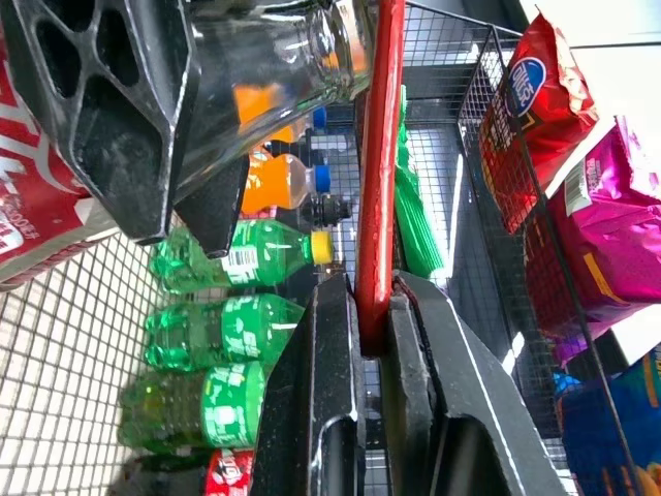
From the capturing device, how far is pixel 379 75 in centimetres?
8.8

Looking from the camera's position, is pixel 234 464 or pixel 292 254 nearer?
pixel 234 464

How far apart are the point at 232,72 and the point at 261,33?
0.014 metres

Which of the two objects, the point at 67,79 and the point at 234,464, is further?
the point at 234,464

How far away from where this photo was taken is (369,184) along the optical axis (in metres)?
0.079

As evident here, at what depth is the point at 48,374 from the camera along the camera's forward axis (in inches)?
8.78

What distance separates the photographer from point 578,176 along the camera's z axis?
0.940 ft

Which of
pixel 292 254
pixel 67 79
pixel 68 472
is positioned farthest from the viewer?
pixel 292 254

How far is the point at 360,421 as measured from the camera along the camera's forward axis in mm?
58

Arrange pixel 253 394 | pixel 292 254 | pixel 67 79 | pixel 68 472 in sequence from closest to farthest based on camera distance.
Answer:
pixel 67 79 < pixel 68 472 < pixel 253 394 < pixel 292 254

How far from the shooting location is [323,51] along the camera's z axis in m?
0.098

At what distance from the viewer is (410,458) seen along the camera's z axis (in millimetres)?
61

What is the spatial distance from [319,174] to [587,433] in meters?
0.320

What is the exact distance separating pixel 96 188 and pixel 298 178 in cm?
36.7

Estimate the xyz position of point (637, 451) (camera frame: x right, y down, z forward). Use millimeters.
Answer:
(182, 121, 238)

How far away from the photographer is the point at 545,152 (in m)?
0.361

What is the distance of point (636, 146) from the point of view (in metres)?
0.268

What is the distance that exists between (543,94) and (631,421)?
25.5 centimetres

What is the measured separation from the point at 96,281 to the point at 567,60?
40.0 cm

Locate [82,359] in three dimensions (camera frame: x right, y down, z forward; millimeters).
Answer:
(-155, 71, 253)

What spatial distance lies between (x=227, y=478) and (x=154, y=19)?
0.940 feet

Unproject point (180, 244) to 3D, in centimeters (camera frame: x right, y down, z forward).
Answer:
(-13.3, -0.2, 36.6)

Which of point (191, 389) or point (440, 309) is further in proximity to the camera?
point (191, 389)
